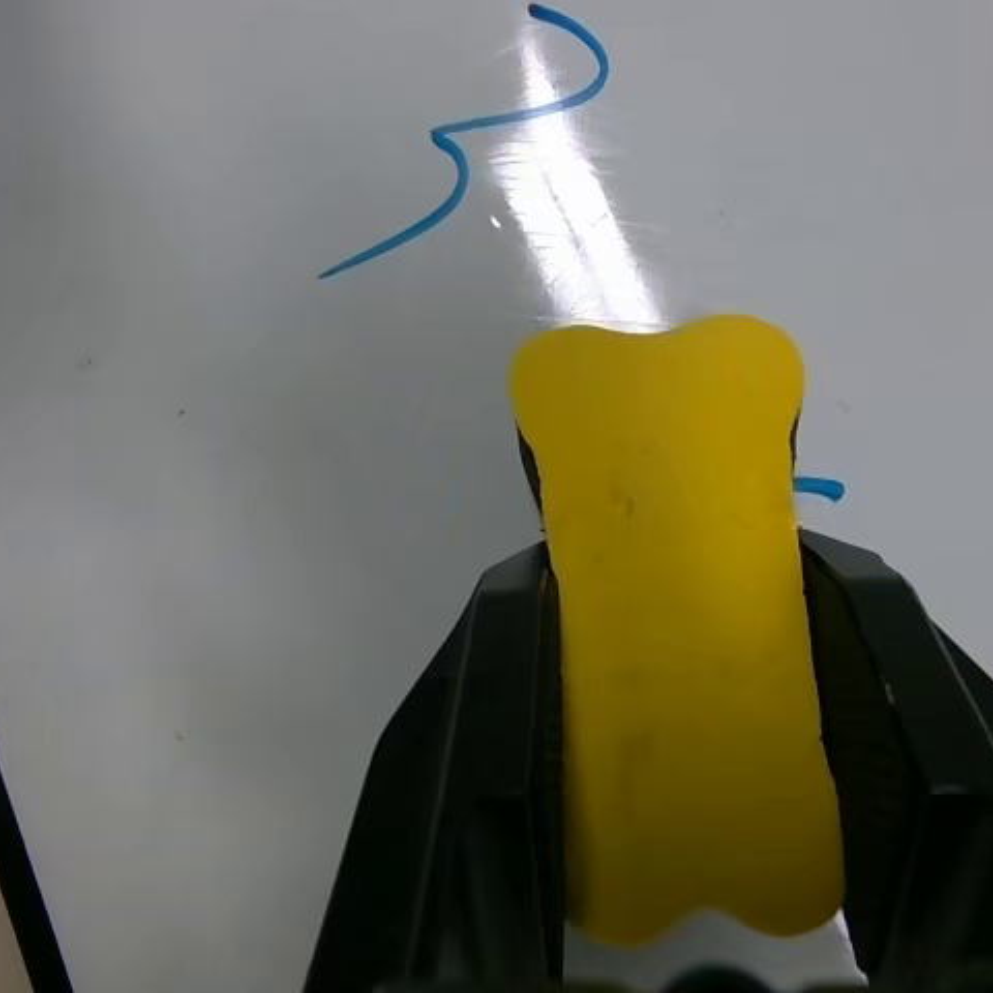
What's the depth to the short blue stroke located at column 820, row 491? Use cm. 12.5 centimetres
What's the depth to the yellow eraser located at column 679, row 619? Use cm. 8.0 centimetres
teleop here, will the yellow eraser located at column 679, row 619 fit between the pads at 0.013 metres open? no
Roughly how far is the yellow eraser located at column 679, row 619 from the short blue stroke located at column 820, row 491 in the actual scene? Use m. 0.054 metres
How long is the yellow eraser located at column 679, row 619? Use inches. 2.3 inches
